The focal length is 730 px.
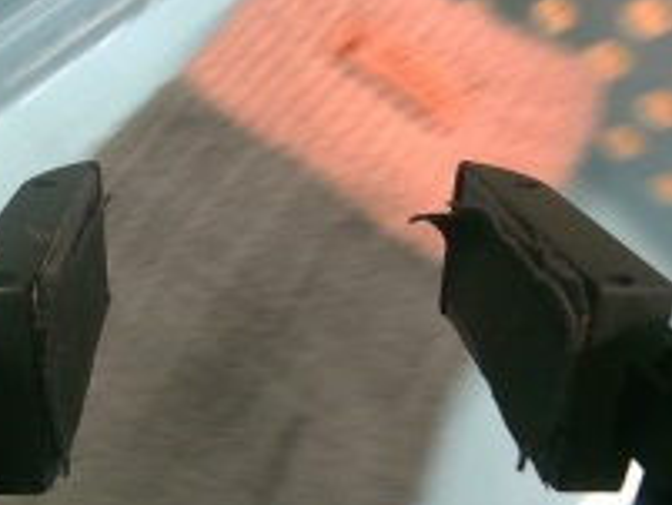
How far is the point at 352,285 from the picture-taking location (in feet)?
0.585

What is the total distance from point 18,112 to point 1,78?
11mm

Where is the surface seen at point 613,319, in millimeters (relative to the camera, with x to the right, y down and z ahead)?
(28, 7, 79)

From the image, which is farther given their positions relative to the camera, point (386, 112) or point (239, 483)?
point (386, 112)

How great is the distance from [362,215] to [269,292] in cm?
3.1

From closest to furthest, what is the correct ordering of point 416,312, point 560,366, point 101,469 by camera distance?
point 560,366
point 101,469
point 416,312

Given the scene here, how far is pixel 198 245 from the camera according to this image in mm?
174

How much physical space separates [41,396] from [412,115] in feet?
0.442

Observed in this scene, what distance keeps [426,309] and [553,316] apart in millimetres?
96

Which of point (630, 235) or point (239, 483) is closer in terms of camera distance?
point (239, 483)

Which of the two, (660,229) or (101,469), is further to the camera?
(660,229)

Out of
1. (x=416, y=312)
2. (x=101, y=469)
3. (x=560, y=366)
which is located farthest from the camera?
(x=416, y=312)

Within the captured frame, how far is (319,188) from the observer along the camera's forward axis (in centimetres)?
18.3

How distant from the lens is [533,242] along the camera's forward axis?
9.0 cm

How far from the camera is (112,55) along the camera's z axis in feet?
0.623

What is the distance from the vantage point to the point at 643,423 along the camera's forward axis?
0.265ft

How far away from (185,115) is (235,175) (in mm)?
21

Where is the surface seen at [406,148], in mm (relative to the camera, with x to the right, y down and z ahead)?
(17, -26, 187)

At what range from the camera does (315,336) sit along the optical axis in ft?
0.569

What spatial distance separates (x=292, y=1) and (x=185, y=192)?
60mm

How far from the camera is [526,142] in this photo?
0.582 ft

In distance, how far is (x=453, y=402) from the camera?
176mm

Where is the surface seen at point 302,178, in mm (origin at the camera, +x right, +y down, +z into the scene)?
(-9, -19, 183)
